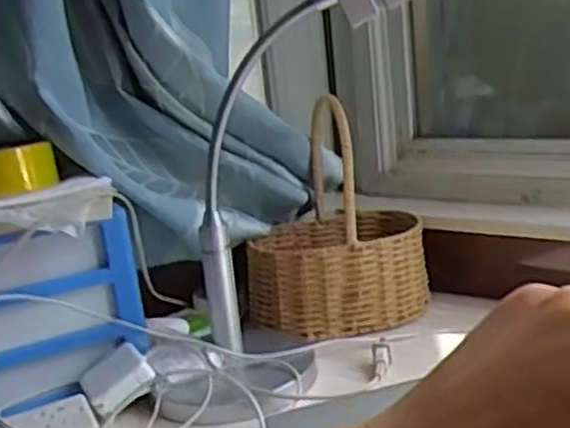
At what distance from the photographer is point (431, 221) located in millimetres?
1031

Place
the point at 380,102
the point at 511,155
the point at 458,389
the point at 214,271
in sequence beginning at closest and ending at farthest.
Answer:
the point at 458,389
the point at 214,271
the point at 511,155
the point at 380,102

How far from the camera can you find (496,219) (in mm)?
986

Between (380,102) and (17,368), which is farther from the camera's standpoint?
(380,102)

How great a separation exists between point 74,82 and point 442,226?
0.51 metres

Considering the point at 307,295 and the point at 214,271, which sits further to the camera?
the point at 307,295

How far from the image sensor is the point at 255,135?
0.95 metres

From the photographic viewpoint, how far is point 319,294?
2.868 feet

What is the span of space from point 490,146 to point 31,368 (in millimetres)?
618

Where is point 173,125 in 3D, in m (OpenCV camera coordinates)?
(-0.137, -0.109, 0.952)

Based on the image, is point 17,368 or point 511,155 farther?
point 511,155

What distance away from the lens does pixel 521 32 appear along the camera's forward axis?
1.31 metres

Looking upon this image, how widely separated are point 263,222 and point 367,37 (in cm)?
31.5

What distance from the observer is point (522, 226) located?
3.172 ft

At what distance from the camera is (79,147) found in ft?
2.70

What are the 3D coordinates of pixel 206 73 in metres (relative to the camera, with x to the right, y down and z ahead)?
(-0.090, -0.162, 0.888)

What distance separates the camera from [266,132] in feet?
3.12

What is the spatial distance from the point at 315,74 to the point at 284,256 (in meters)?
0.35

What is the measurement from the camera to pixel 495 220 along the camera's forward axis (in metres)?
0.99

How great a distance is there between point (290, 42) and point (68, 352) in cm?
54.3

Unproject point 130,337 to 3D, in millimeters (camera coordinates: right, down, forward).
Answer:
(-165, 132, 820)

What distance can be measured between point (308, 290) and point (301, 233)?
153 mm

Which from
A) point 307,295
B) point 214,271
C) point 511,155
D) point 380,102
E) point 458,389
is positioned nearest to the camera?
point 458,389
